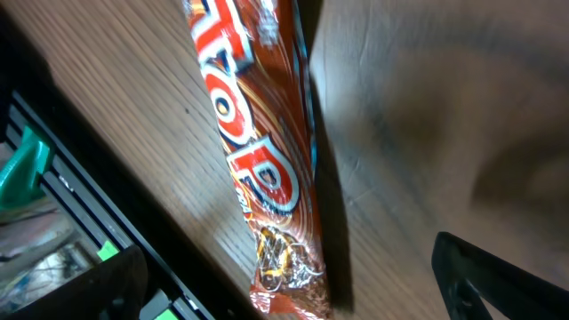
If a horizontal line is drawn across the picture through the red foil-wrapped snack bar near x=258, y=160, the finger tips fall below it.
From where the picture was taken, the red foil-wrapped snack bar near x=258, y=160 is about 116 millimetres away.
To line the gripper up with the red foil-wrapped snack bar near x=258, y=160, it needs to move 10 millimetres left.
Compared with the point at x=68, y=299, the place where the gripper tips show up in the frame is higher.
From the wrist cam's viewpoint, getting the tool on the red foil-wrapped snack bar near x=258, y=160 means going up.
